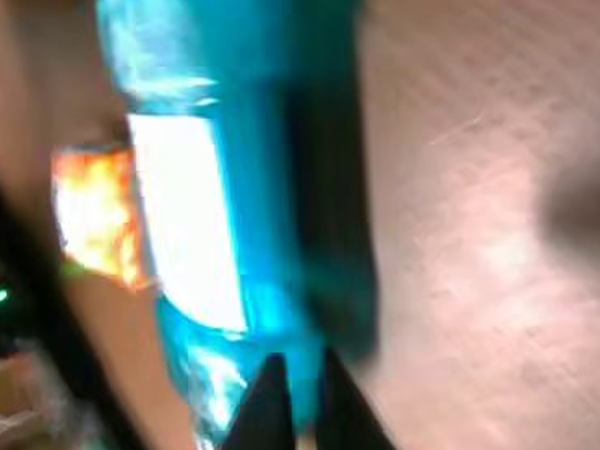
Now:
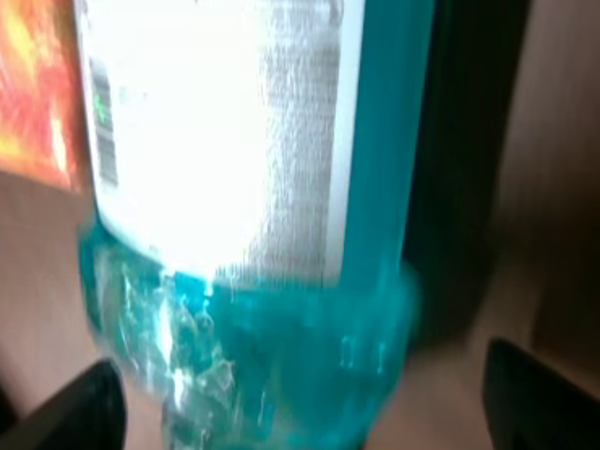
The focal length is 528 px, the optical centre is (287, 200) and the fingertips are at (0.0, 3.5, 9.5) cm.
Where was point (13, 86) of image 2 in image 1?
[109, 232]
